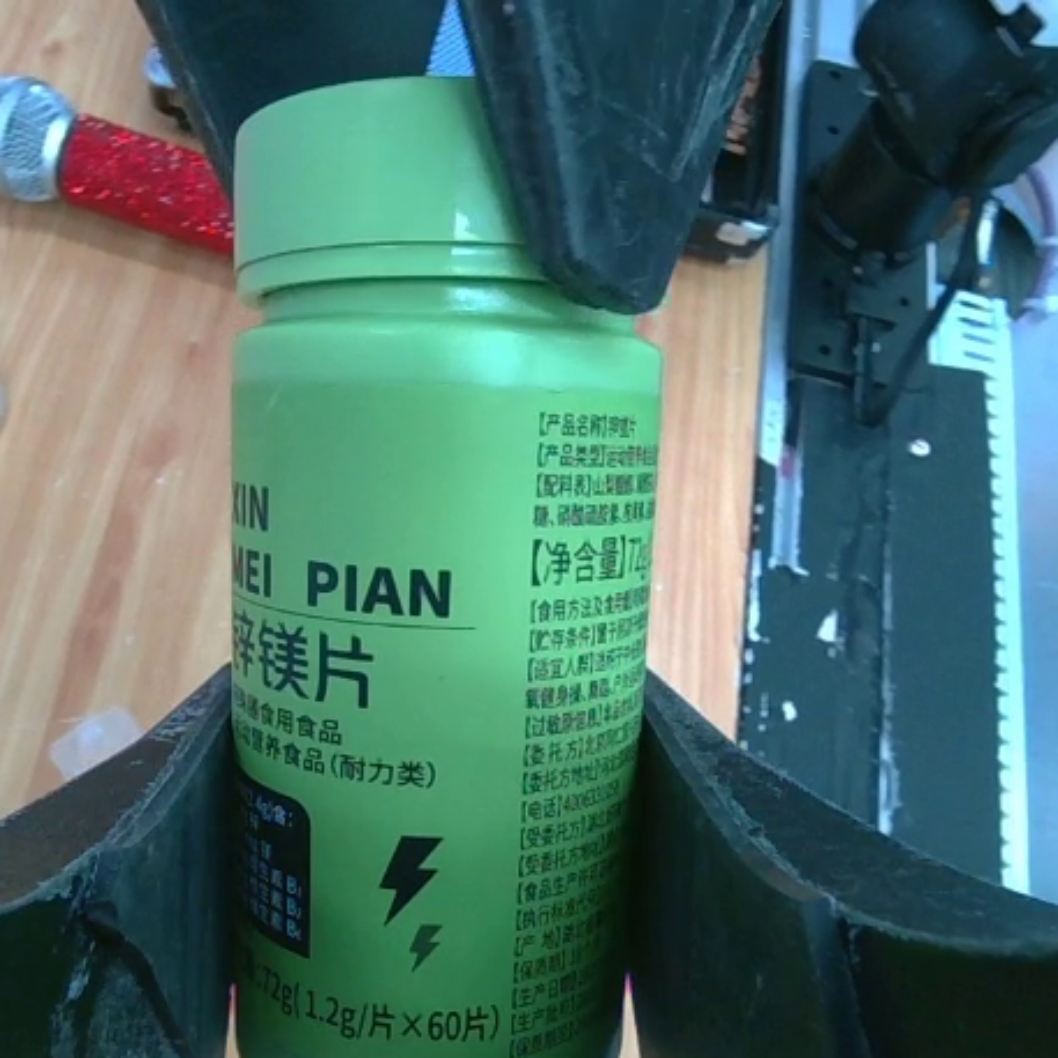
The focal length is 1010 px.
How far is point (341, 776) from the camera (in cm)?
10.0
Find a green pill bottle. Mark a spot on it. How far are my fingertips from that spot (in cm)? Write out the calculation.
Where the fingertips would meet: pixel (439, 682), depth ≈ 14.9 cm
Green pill bottle: pixel (447, 399), depth ≈ 9.3 cm
Ahead = object depth - fingertip depth = 9.3 - 14.9 = -5.6 cm
Right of the fingertips ≈ 0.1 cm
Down from the fingertips ≈ -3.3 cm
Straight-line distance = √(ahead² + right² + down²) = √((-5.6)² + 0.1² + (-3.3)²) = 6.5 cm
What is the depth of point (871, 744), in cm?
42.8
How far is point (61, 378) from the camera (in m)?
0.430
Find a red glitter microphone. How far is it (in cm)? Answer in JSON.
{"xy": [45, 151], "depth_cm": 42.0}
